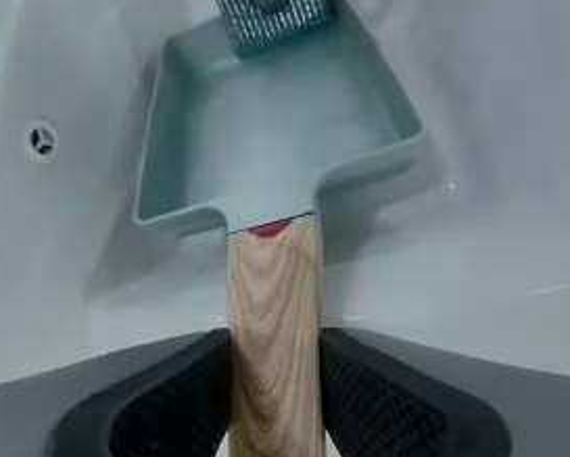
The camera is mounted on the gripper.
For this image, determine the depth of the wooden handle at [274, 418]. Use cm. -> 9.5
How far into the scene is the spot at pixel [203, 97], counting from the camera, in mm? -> 231
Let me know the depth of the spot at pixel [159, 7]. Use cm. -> 24.9
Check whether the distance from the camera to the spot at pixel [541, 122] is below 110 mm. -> nope
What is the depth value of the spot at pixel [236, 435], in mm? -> 98
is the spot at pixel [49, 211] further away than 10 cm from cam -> yep
